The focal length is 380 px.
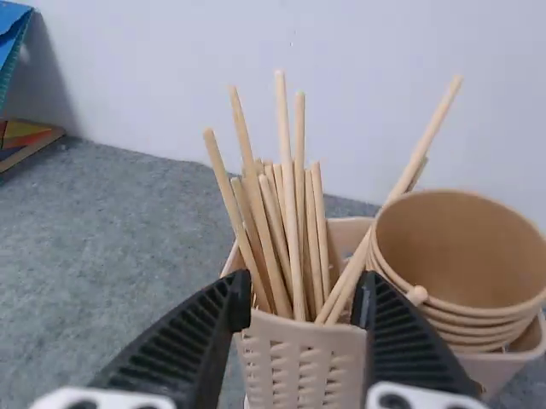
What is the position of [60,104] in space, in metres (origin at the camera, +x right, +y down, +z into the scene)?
(-0.324, -0.148, 0.566)

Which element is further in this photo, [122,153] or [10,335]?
[122,153]

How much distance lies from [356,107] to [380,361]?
0.368 meters

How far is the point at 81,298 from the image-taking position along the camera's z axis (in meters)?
0.354

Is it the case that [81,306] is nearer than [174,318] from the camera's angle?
No

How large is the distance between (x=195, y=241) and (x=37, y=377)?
17.5cm

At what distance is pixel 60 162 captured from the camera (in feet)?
1.651

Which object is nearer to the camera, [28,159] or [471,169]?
[471,169]

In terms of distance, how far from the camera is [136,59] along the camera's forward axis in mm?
471

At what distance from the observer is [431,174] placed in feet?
1.451

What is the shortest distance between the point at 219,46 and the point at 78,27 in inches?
7.30

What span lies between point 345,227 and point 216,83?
0.988 ft

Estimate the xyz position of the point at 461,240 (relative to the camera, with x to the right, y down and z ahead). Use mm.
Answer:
(98, 19, 210)

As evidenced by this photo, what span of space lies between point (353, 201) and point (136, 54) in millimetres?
315

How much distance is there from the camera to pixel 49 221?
1.393 feet

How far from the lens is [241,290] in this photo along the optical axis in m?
0.117

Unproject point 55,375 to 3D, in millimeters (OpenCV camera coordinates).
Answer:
(-178, 134, 303)

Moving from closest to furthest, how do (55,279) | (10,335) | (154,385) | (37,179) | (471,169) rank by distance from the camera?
(154,385) < (10,335) < (55,279) < (471,169) < (37,179)

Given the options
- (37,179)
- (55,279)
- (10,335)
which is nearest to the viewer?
(10,335)

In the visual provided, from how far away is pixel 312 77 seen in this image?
41.2cm

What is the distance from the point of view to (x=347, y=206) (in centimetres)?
44.6

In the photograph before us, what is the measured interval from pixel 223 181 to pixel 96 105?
0.441 metres

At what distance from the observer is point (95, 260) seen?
1.267 ft
